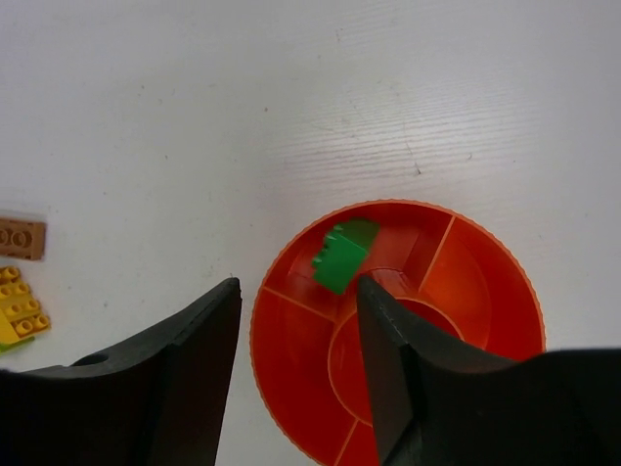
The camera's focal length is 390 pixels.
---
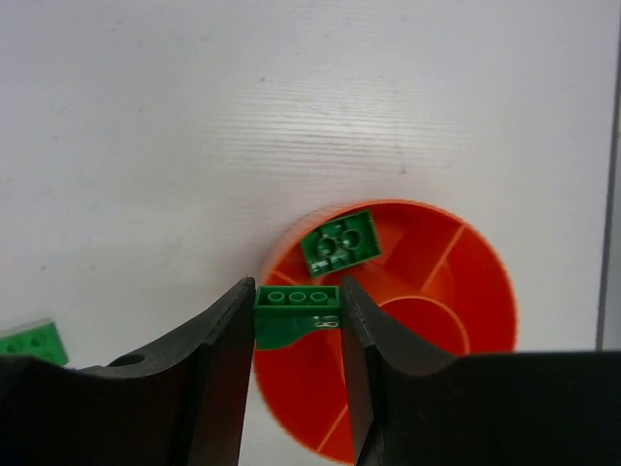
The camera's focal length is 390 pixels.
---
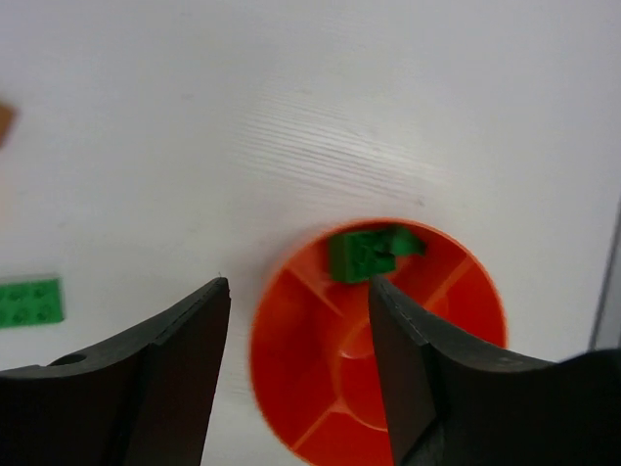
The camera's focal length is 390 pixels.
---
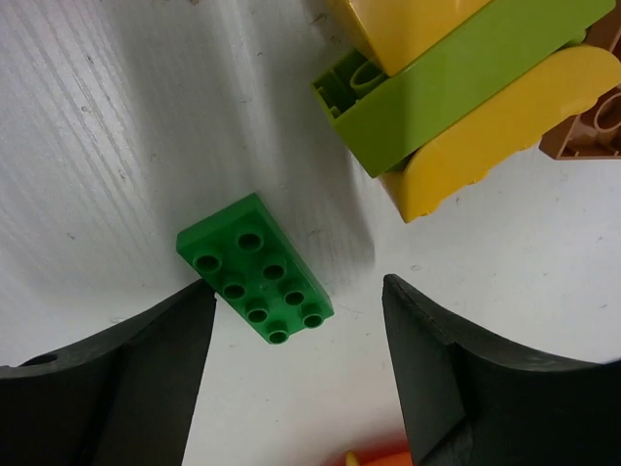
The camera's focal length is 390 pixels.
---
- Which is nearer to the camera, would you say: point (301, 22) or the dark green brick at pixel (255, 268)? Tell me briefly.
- Point (301, 22), by the look of it.
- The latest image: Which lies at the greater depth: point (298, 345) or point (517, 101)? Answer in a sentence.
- Point (298, 345) is farther.
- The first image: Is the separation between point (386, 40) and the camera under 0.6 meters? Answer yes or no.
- Yes.
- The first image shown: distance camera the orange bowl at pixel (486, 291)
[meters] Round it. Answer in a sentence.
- It's 0.24 meters away.
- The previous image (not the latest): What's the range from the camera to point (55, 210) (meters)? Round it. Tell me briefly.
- 0.28 meters, roughly.
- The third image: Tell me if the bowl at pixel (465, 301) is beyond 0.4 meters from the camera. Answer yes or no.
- No.
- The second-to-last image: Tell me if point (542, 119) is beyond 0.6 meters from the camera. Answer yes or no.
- No.
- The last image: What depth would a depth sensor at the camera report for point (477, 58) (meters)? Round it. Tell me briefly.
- Roughly 0.08 meters.
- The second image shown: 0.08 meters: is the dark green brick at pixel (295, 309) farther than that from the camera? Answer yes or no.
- Yes.
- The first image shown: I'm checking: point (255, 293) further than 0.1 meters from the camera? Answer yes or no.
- Yes.
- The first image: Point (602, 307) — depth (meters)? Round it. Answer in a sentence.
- That's 0.27 meters.
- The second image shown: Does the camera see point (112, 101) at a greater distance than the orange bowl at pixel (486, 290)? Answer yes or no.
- Yes.
